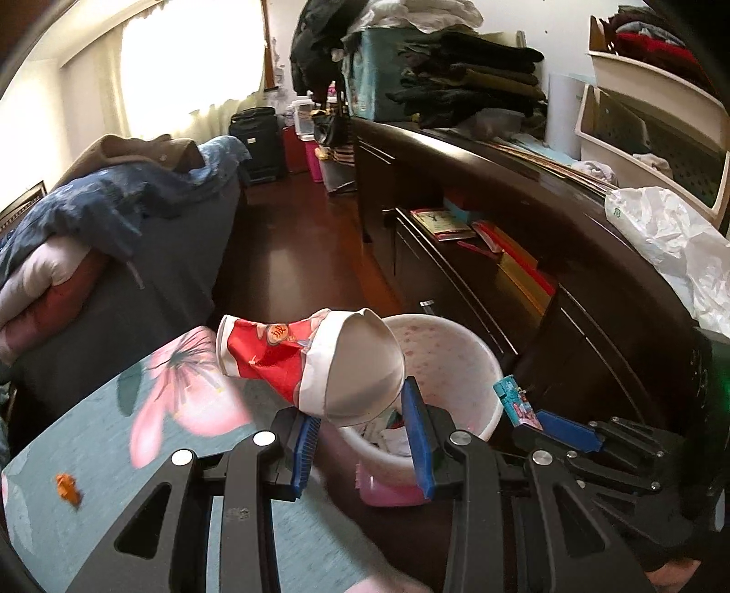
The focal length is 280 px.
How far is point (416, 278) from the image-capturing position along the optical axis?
2.648 feet

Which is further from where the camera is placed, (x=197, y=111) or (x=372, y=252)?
(x=197, y=111)

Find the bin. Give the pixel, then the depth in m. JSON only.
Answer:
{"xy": [475, 365], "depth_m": 0.374}

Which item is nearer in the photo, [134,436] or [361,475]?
[134,436]

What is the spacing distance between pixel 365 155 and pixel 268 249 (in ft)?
2.48

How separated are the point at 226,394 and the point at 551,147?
689 millimetres

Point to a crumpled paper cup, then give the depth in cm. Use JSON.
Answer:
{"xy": [320, 365], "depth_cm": 8.9}

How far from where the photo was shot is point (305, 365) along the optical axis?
0.294 ft

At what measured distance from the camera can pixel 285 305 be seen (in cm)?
111.2

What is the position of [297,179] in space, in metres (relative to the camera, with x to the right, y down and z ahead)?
(-0.582, -1.243, 2.333)

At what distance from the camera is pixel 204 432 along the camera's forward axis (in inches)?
8.01

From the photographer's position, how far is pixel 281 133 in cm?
209.3

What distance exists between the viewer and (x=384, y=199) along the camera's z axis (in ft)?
2.93

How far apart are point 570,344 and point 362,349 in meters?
0.33

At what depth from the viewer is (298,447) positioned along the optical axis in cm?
7.7

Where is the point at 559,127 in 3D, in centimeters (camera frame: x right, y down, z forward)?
(40.1, -37.6, 35.9)

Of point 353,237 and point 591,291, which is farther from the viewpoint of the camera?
point 353,237

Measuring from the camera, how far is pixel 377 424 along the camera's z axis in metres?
0.47

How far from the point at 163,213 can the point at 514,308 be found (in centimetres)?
87.8
